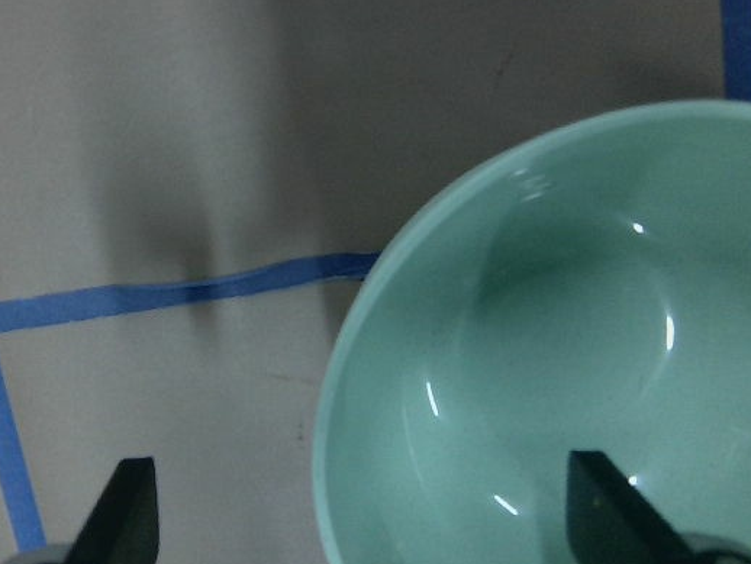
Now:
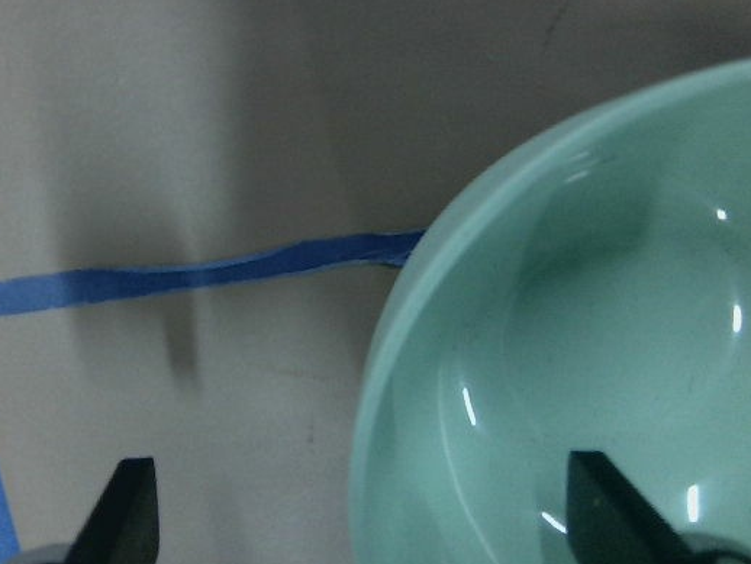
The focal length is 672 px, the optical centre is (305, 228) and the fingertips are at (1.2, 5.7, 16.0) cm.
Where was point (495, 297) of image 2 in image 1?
[453, 307]
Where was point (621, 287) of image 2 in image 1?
[572, 298]
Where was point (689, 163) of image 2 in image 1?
[620, 188]
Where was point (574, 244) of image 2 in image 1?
[524, 260]
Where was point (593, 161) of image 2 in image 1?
[535, 186]
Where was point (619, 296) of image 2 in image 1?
[571, 305]
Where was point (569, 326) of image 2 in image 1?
[521, 332]
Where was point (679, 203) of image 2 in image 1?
[615, 223]
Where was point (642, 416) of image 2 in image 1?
[597, 414]
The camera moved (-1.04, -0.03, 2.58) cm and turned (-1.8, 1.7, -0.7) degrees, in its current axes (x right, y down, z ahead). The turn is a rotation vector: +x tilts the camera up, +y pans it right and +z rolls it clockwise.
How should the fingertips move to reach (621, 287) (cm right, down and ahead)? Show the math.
In image 1: (572, 298)
Lens distortion: small
Corrected for the turn = (572, 298) rotated by (1.8, -1.7, 0.7) degrees = (548, 279)
Parallax in x = 548 - 621 = -73 px
Pixels from centre = 548 - 305 = 243 px
Depth = (focal length × move right - pixels from centre × move ahead) / parallax = (672 × (-1.04) - 243 × 2.58) / (-73) = (-698.88 - 626.94) / (-73) = -1325.82 / (-73) = 18.2 cm
Right of the camera = (x - centre x) × depth / focal length = (621 - 305) × 18.2 / 672 = 8.6 cm
Down from the camera = (y - centre y) × depth / focal length = (287 - 228) × 18.2 / 672 = 1.6 cm
Offset = (right, down, depth) - fingertips = (8.6, 1.6, 18.2) - (1.2, 5.7, 16.0) = (7.4, -4.1, 2.2) cm
Between the fingers? no
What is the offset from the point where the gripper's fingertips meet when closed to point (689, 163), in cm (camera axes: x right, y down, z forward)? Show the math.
In image 1: (620, 188)
Lens distortion: small
Corrected for the turn = (620, 188) rotated by (1.8, -1.7, 0.7) degrees = (597, 171)
Parallax in x = 597 - 689 = -92 px
Pixels from centre = 597 - 305 = 292 px
Depth = (focal length × move right - pixels from centre × move ahead) / parallax = (672 × (-1.04) - 292 × 2.58) / (-92) = (-698.88 - 753.36) / (-92) = -1452.24 / (-92) = 15.8 cm
Right of the camera = (x - centre x) × depth / focal length = (689 - 305) × 15.8 / 672 = 9.0 cm
Down from the camera = (y - centre y) × depth / focal length = (163 - 228) × 15.8 / 672 = -1.5 cm
Offset = (right, down, depth) - fingertips = (9.0, -1.5, 15.8) - (1.2, 5.7, 16.0) = (7.8, -7.2, -0.2) cm
Between the fingers? no
